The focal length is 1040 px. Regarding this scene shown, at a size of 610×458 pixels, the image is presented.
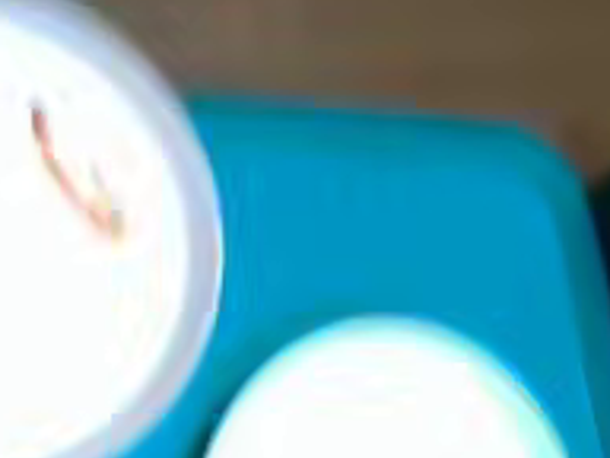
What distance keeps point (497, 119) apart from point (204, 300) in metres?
0.210

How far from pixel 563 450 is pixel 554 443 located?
1.3 centimetres

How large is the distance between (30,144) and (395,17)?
0.217 m

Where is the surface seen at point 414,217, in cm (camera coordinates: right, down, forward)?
(5.4, -0.5, 50.1)

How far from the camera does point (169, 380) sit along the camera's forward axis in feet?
1.342

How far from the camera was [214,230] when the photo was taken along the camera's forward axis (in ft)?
1.400

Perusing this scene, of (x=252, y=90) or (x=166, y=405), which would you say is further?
(x=252, y=90)

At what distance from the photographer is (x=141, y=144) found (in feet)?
1.369

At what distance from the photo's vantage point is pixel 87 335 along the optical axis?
40.5 centimetres

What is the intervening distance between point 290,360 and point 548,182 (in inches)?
7.40

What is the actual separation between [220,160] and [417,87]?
4.92 inches

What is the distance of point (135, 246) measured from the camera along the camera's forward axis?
41.9cm

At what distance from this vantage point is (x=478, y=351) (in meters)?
0.489

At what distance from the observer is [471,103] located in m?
0.545

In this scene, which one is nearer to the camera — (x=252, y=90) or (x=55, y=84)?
(x=55, y=84)

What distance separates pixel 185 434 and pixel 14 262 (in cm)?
9.3

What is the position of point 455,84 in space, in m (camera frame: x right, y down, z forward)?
(0.081, -0.076, 0.545)

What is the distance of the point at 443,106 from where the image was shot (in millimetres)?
535

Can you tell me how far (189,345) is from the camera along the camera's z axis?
0.416 metres

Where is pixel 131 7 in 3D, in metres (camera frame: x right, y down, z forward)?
(-0.075, -0.097, 0.474)
